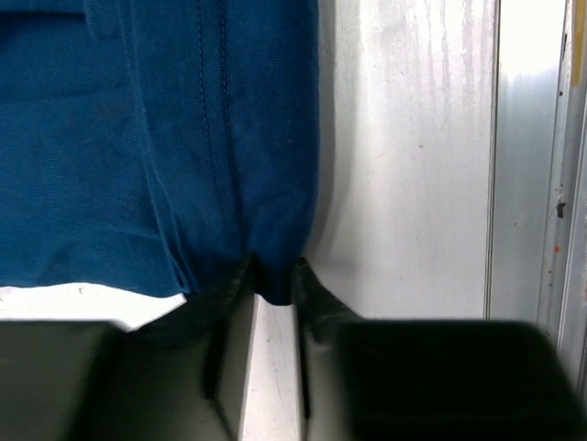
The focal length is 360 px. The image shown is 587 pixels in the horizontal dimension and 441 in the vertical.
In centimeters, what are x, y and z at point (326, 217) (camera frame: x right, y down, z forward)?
(1.6, -0.3, 14.4)

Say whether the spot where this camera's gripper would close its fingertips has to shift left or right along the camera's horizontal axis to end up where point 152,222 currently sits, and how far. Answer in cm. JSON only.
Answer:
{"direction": "left", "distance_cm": 4.9}

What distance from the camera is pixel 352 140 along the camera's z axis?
0.131 meters

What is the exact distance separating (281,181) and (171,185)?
0.136 feet

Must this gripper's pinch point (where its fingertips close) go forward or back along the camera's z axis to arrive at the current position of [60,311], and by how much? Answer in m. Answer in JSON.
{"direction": "forward", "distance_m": 0.041}

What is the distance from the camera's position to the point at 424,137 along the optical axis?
0.414 ft

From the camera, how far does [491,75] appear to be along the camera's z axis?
0.116m

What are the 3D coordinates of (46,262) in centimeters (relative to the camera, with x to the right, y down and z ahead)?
(-10.7, 1.7, 15.8)

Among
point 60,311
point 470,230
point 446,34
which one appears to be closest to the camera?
point 446,34

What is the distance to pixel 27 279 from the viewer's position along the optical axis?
0.536ft

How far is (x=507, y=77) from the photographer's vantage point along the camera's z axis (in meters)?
0.125

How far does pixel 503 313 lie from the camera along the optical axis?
0.154 m

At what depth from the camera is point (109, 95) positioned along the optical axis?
0.134 m

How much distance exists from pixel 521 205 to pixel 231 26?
126mm

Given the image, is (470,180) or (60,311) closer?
(470,180)

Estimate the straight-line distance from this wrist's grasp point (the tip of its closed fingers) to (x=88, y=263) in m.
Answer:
0.084

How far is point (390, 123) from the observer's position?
0.127 m

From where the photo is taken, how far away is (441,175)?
0.425 feet

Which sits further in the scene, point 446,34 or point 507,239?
point 507,239

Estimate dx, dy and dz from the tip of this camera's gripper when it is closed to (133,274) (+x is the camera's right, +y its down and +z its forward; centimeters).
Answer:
(-6.2, 0.5, 0.9)

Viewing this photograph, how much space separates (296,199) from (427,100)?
0.186ft

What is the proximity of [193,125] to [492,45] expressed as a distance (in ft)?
0.334

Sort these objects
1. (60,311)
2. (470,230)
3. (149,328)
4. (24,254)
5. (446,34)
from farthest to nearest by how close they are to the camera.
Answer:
(60,311), (24,254), (470,230), (446,34), (149,328)

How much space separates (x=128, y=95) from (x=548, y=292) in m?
0.190

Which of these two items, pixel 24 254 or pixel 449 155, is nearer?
pixel 449 155

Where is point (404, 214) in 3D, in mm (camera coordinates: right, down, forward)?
(45, -4, 138)
